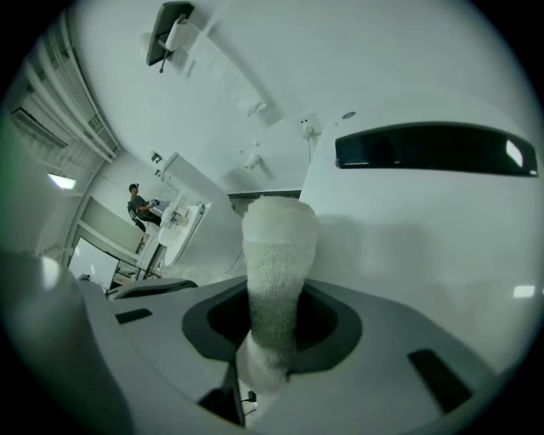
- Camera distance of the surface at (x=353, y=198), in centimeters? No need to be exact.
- 12 cm
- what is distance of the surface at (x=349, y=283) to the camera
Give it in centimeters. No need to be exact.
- 9 cm
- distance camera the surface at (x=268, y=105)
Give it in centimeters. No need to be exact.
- 38 cm
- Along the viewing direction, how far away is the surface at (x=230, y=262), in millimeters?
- 858 mm
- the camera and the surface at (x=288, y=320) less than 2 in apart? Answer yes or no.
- No
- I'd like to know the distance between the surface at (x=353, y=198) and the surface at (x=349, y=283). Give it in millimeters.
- 80 mm
